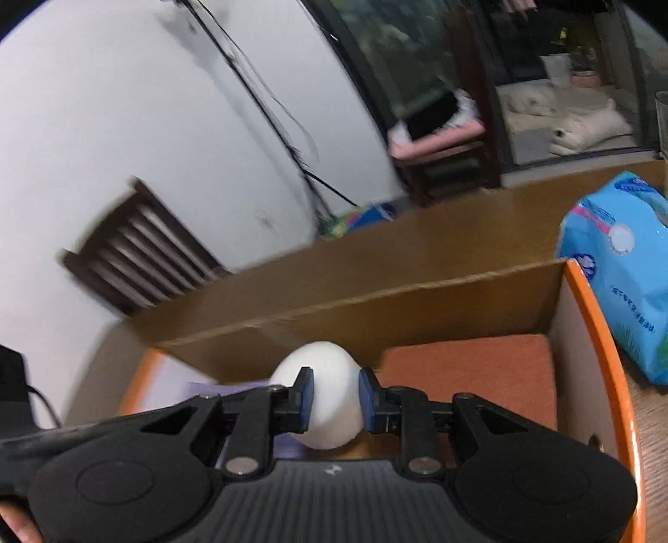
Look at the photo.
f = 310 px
* **spatial distance the folded orange-brown cloth at <472, 376> to the surface at <339, 78>:** 1524 mm
* **the surface at <279, 300> camera distance:** 326 mm
* **the surface at <104, 123> vs the folded orange-brown cloth at <472, 376> farther:** the surface at <104, 123>
* **straight-line distance the surface at <515, 263> to the surface at <142, 206>:** 998 mm
* **the surface at <515, 263> camera range:** 207 mm
